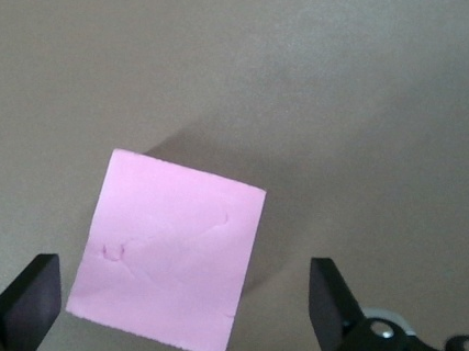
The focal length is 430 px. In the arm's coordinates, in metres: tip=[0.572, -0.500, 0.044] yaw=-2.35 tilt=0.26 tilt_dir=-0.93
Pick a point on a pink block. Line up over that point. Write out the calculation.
Pink block: pixel (160, 275)
Going straight down, the gripper lands at: (185, 279)
Gap right in the picture: about -0.008 m
Gap up in the picture: about 0.004 m
Picture right, in the arm's axes = (cos(yaw), sin(yaw)) = (cos(-2.35), sin(-2.35)) = (-0.703, -0.711)
Picture up, in the arm's axes = (-sin(yaw), cos(yaw)) = (0.711, -0.703)
Move = gap right * picture right + gap up * picture up = -0.008 * (-0.703, -0.711) + 0.004 * (0.711, -0.703) = (0.008, 0.003) m
New position = tip + move = (0.572, -0.500) + (0.008, 0.003) = (0.580, -0.497) m
Distance to move = sqrt(0.008^2 + 0.003^2) = 0.009 m
Already lined up (within 0.02 m)? 0.009 < 0.02, so yes
